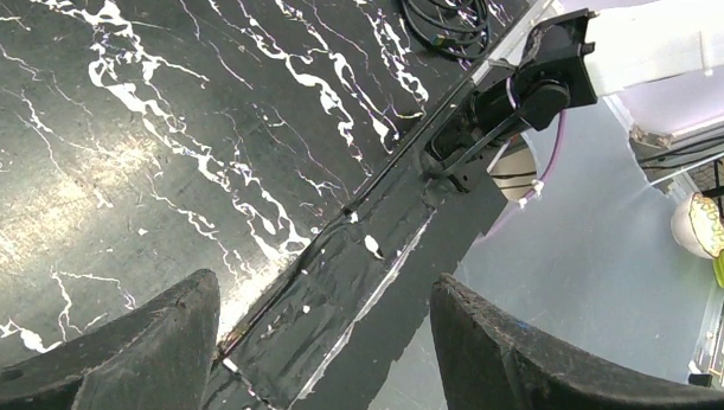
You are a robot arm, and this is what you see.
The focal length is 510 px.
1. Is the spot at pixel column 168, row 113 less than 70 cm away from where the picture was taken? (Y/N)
Y
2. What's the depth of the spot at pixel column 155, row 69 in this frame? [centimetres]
Its depth is about 39.7 cm.
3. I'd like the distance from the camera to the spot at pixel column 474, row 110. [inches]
The spot at pixel column 474, row 110 sits about 22.7 in away.
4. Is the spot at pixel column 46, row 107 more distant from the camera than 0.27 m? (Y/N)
Y
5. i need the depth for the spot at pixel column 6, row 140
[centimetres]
Looks like 32.4 cm.
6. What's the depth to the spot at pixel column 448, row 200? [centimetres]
53.9 cm or so.
